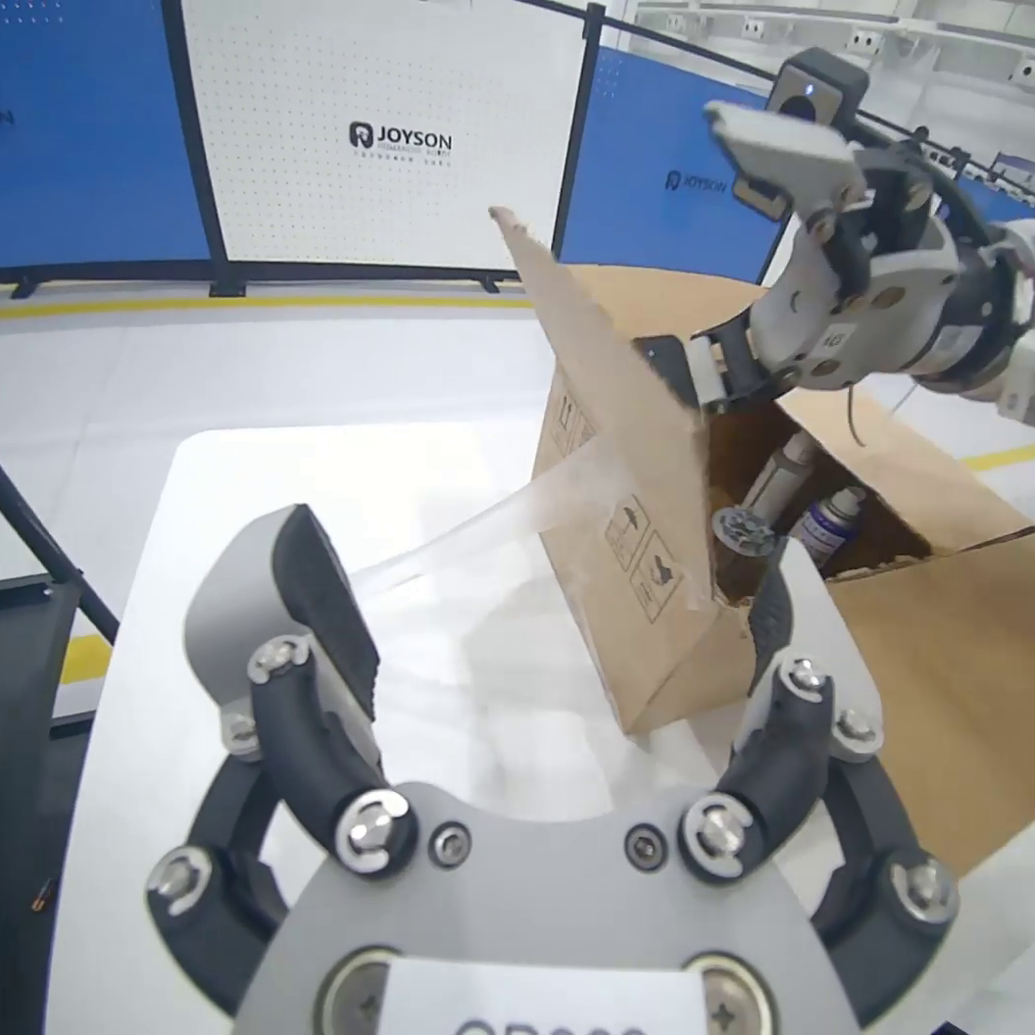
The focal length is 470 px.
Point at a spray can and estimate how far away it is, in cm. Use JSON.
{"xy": [827, 519], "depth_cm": 38.5}
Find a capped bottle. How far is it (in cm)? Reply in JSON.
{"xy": [774, 486], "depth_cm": 44.7}
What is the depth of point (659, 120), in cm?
203.9
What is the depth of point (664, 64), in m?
1.881
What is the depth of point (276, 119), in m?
1.588
